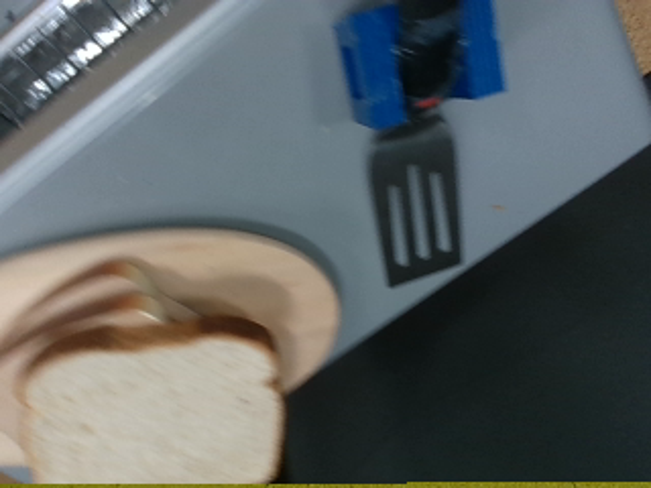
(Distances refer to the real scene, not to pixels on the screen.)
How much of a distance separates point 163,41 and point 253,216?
83 millimetres

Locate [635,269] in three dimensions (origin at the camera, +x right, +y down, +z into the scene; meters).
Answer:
(0.220, 0.021, 0.460)

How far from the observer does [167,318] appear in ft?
0.83

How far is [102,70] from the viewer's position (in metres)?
0.24

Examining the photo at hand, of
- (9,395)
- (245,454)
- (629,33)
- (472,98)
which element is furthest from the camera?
(629,33)

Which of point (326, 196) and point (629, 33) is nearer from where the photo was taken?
point (326, 196)

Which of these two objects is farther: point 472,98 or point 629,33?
point 629,33

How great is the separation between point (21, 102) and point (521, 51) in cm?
30.1

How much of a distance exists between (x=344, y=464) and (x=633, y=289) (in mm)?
253

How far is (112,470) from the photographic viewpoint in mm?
272

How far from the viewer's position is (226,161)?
266 millimetres

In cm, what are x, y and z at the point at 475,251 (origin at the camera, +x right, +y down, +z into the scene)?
(7.4, 0.5, 32.8)

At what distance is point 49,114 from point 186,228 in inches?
2.71

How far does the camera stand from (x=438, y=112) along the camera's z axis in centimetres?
27.8

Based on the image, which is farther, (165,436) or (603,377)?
(603,377)

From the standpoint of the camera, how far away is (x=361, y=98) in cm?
23.1

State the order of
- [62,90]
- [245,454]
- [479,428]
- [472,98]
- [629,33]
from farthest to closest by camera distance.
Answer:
[629,33] → [479,428] → [62,90] → [245,454] → [472,98]

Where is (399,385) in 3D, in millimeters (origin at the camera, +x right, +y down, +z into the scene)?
(53, 117, 508)

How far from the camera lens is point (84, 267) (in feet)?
0.84

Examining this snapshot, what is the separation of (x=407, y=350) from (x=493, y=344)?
0.248 ft

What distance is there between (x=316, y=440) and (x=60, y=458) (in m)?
0.29

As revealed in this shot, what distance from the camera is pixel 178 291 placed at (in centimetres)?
27.3

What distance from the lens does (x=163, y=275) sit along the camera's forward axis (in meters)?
0.27
